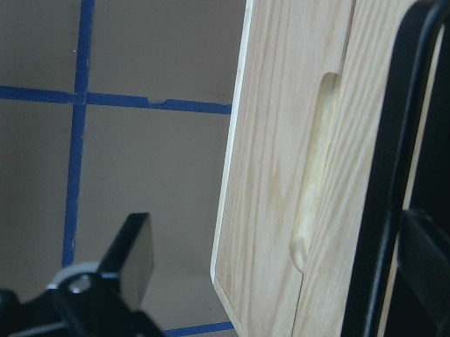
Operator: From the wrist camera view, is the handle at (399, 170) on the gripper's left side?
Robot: No.
